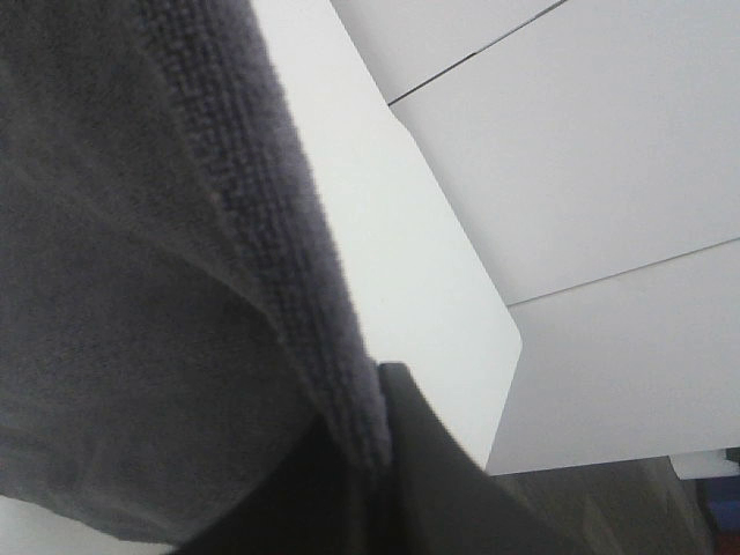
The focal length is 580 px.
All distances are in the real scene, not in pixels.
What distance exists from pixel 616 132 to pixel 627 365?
1.082 ft

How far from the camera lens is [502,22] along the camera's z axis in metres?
0.591

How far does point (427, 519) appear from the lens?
67mm

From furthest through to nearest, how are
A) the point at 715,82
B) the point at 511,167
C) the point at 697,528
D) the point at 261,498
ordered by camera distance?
the point at 697,528
the point at 511,167
the point at 715,82
the point at 261,498

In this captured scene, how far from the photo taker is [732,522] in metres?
2.504

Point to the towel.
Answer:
(139, 290)

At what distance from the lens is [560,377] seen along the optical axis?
2.702 ft

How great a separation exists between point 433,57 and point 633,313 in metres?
0.394

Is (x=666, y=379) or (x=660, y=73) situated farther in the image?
(x=666, y=379)

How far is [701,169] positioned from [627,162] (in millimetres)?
68

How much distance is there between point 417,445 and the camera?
8.5 cm

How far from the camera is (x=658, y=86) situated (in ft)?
1.836

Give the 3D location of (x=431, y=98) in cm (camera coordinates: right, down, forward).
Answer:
(7.1, -18.3, 66.6)

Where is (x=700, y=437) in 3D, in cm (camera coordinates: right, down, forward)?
(44.2, 24.1, 78.3)

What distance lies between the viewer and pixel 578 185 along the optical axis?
25.51 inches

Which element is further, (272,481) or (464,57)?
(464,57)

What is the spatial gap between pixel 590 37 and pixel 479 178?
0.195 meters

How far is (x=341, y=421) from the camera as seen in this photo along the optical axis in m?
0.082
